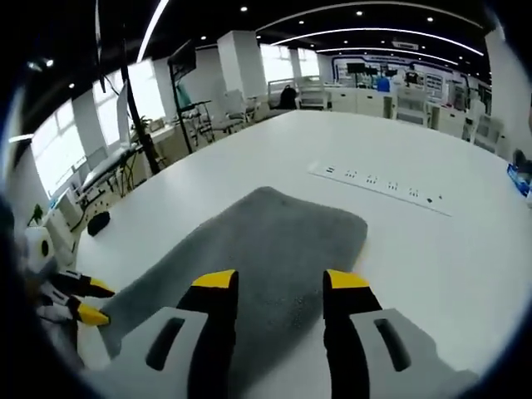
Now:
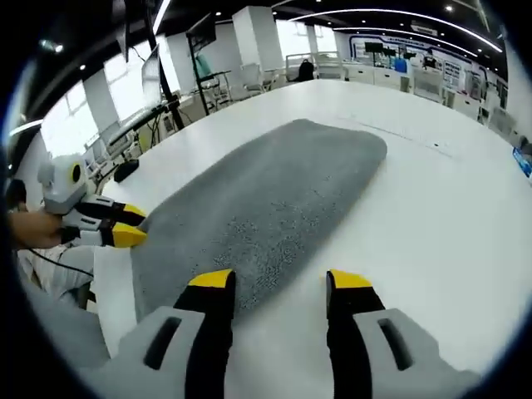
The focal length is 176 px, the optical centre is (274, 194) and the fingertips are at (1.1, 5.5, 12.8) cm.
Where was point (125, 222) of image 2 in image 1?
[93, 295]
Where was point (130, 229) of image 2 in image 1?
[92, 312]
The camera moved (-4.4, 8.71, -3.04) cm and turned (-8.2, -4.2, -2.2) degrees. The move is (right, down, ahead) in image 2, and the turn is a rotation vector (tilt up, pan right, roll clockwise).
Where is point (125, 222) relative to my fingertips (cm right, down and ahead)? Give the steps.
Same point in image 1: (93, 295)
Lens distortion: too large to triangulate
Estimated depth ≈ 18.4 cm
Right of the camera ≈ -21.5 cm
Down from the camera ≈ 4.1 cm
Offset = (right, down, depth) - fingertips = (-21.5, 4.1, 18.4) - (1.1, 5.5, 12.8) = (-22.6, -1.4, 5.6) cm
Between the fingers? no
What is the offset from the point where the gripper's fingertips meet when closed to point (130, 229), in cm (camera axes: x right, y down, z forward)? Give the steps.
Same point in image 1: (92, 312)
Lens distortion: too large to triangulate
Estimated depth ≈ 15.2 cm
Right of the camera ≈ -17.0 cm
Down from the camera ≈ 4.2 cm
Offset = (right, down, depth) - fingertips = (-17.0, 4.2, 15.2) - (1.1, 5.5, 12.8) = (-18.1, -1.3, 2.4) cm
Between the fingers? no
